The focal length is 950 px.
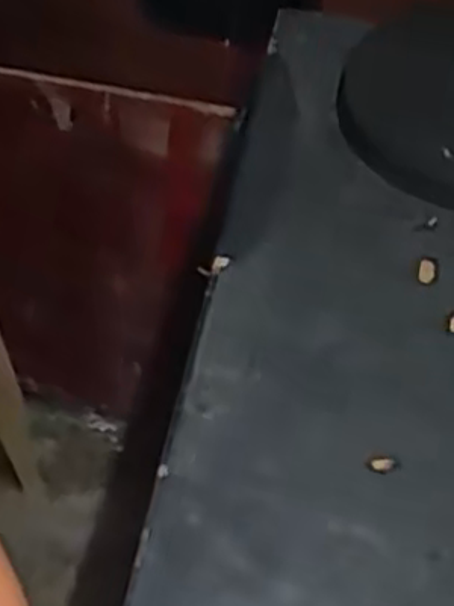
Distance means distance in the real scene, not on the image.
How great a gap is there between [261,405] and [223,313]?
0.277ft

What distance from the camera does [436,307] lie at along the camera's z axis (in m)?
0.70

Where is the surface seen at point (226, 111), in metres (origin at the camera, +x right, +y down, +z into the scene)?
(0.000, -0.227, 1.139)

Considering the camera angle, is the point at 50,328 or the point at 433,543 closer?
the point at 433,543

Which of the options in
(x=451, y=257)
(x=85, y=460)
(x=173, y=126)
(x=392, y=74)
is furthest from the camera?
(x=85, y=460)

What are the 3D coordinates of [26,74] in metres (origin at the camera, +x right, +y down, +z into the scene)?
(-0.243, -0.276, 1.176)

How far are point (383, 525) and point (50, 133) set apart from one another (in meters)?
0.82

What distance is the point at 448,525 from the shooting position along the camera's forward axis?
1.829 feet

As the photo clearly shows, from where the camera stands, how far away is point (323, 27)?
97.7 cm

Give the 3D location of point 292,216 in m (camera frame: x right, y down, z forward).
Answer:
(0.053, -0.068, 0.757)

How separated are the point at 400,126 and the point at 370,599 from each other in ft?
1.57

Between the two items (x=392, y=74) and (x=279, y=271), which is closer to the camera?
(x=279, y=271)

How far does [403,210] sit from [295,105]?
15.7cm

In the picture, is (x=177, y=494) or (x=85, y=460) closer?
(x=177, y=494)

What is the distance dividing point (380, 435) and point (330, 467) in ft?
0.14

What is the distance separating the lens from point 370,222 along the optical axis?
76.3 cm

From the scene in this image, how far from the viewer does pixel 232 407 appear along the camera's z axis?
24.13 inches

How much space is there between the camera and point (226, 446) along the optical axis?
1.944ft

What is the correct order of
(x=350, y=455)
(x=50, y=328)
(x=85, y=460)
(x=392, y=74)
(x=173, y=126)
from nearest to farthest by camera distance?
1. (x=350, y=455)
2. (x=392, y=74)
3. (x=173, y=126)
4. (x=50, y=328)
5. (x=85, y=460)

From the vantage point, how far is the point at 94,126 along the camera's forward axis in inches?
47.45

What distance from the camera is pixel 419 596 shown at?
1.708 ft

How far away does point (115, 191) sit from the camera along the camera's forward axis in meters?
1.25

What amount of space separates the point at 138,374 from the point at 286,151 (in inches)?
26.65
